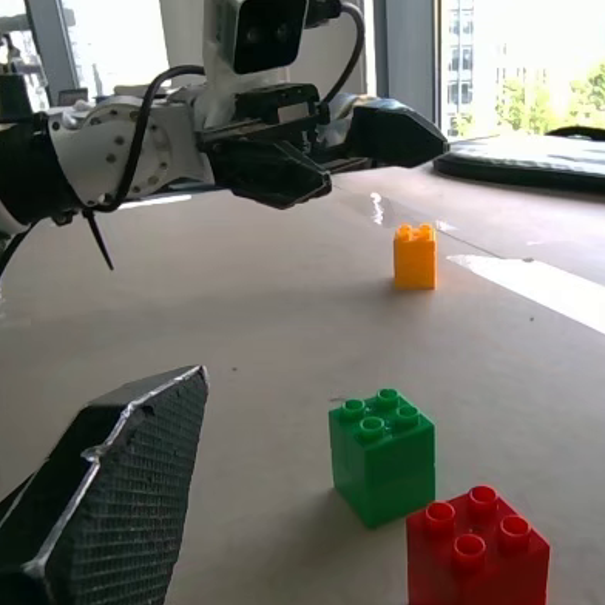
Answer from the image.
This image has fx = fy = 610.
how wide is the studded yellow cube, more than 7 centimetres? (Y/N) N
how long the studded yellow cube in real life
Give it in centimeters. 4.6 centimetres
